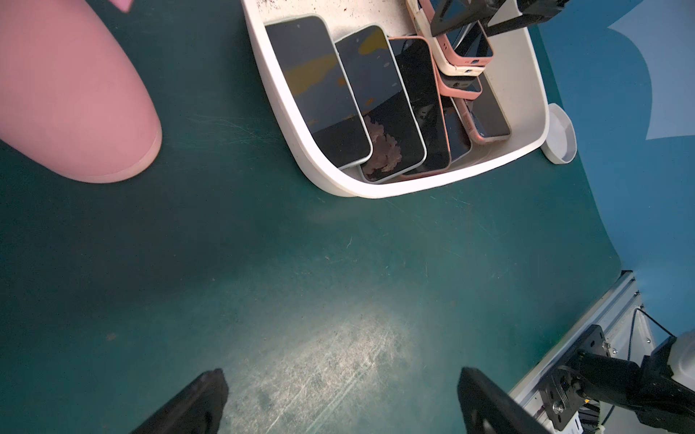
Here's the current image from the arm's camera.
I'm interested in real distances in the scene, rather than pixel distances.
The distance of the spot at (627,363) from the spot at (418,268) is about 345 mm.
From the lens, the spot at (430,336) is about 283 mm away.
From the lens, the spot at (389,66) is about 255 mm away.
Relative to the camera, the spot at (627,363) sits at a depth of 343 mm.
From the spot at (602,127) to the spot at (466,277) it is 463 mm.
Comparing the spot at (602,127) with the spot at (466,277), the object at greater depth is the spot at (602,127).
